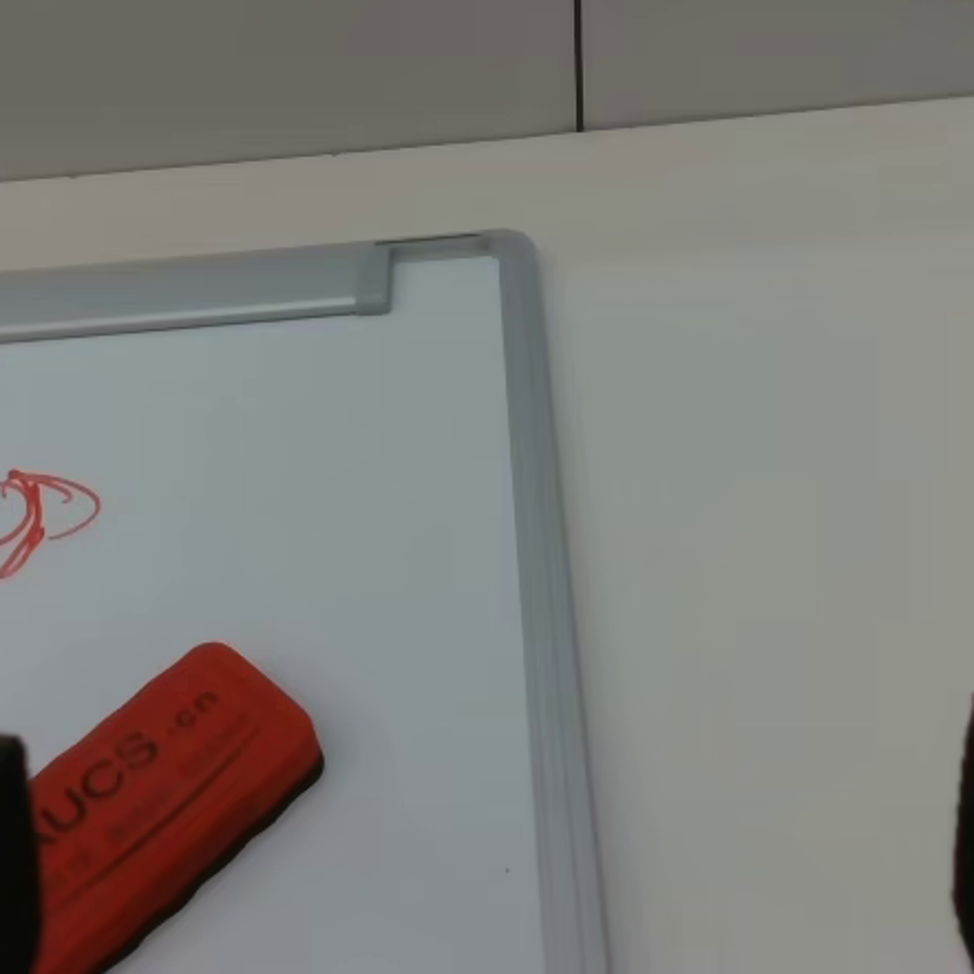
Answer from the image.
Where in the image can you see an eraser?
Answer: (142, 800)
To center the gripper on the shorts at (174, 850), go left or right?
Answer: Not in frame.
